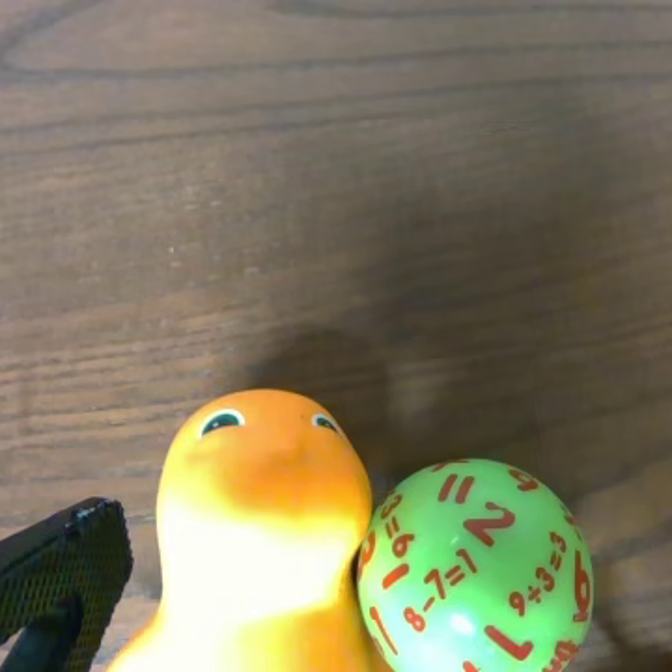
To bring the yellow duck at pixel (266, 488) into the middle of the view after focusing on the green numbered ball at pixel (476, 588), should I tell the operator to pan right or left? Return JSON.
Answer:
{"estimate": "left"}
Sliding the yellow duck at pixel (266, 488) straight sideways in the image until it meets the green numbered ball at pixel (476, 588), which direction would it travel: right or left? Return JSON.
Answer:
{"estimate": "right"}
